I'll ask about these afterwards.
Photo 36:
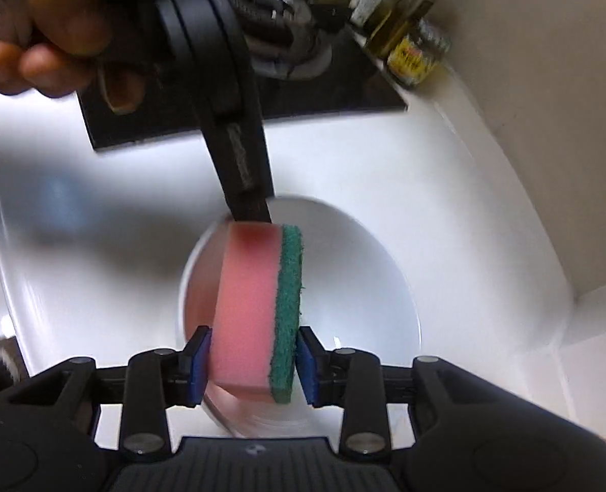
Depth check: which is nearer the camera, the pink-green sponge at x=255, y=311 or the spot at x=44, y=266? the pink-green sponge at x=255, y=311
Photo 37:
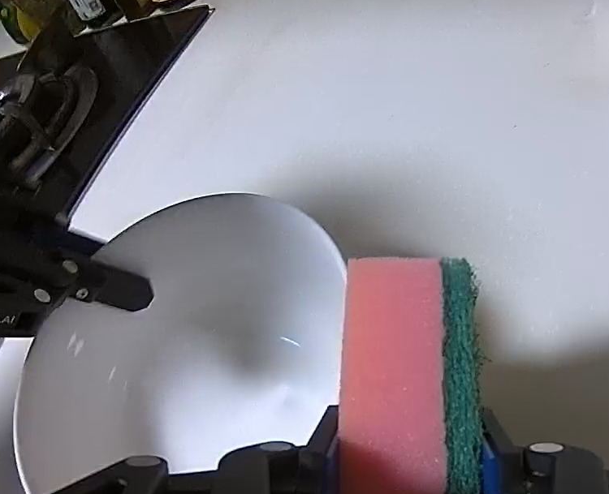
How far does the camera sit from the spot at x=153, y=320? 24.3 cm
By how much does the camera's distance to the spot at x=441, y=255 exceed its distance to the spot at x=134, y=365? 5.4 cm
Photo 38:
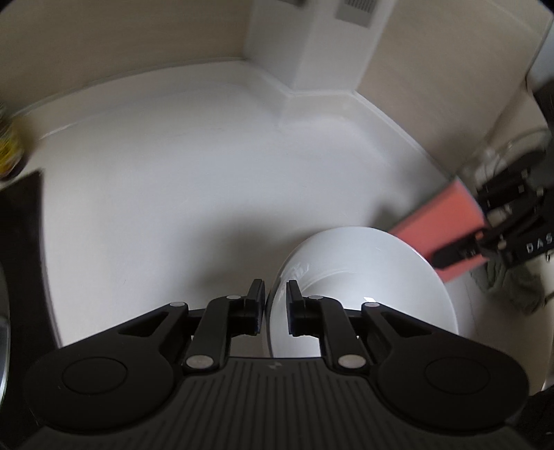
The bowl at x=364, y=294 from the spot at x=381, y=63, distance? 37.6 cm
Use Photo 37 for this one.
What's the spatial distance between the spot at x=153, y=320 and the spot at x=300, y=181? 15.3 cm
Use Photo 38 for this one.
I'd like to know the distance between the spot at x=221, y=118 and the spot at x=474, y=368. 39.9 cm
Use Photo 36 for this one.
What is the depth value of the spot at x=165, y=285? 25.6 cm
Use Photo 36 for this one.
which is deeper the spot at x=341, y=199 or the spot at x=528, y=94 the spot at x=528, y=94
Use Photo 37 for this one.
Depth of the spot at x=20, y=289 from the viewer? 22.0 cm
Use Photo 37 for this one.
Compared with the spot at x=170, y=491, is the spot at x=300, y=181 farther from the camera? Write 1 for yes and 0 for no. 1
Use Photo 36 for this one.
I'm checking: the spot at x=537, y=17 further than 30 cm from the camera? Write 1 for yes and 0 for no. 1
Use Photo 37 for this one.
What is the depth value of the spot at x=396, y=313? 12.8 cm
